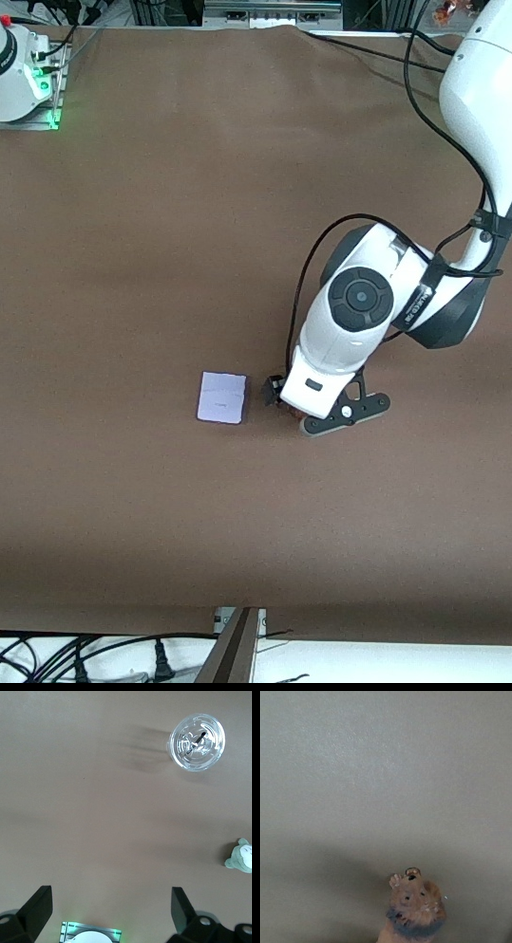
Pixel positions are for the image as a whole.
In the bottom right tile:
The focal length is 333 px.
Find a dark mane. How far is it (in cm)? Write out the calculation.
Pixel: (420, 930)
Edge pixels: (390, 920), (435, 932)
Size in the image = sqrt((435 - 390)**2 + (932 - 920)**2) = 47 px
Real size ~ 2.6 cm
Distance from the camera = focal length * real size / size in the image = 333 * 2.6 / 47 = 18.4 cm
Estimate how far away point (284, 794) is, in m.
0.228
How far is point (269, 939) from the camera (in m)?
0.236
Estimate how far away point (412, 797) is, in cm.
23.8
